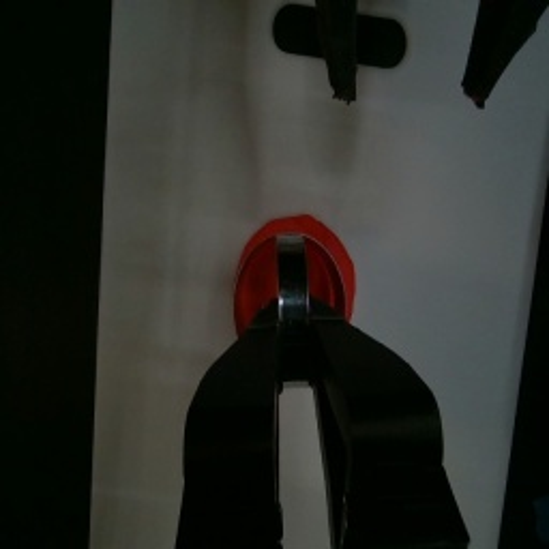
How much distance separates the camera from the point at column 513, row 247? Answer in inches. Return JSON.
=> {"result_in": 8.7}
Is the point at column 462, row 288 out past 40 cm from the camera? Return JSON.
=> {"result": false}
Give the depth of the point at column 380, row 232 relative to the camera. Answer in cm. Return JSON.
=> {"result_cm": 21.9}
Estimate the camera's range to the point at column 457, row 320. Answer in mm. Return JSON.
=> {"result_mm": 223}
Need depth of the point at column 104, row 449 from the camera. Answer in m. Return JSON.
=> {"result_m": 0.229}
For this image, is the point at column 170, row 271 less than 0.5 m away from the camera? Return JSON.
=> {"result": true}
